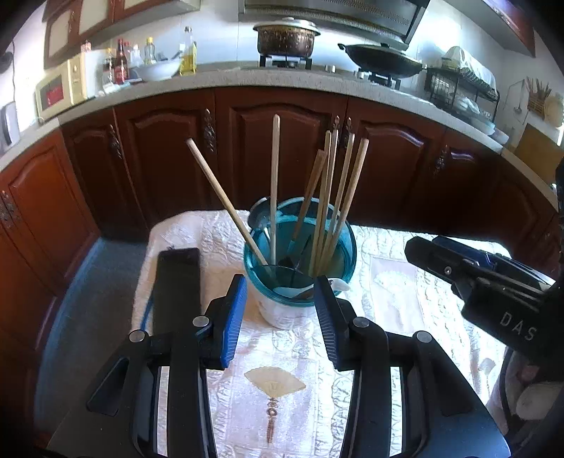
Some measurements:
closest to cam between the teal insert at (274, 295) and the wok at (380, 60)?
Answer: the teal insert
From where this photo was taken, how far away is the white quilted tablecloth at (394, 296)? No need to be exact.
Answer: 32 cm
What's the depth to the dark ladle at (259, 215)? No need to be exact.
Answer: 22 cm
Say whether the point at (405, 225) is located less than 39 cm from the camera that shot this.
Answer: no
Looking at this photo, is the point at (223, 233) or the black flat case at (176, 285) farther from where the picture was taken?
Answer: the point at (223, 233)
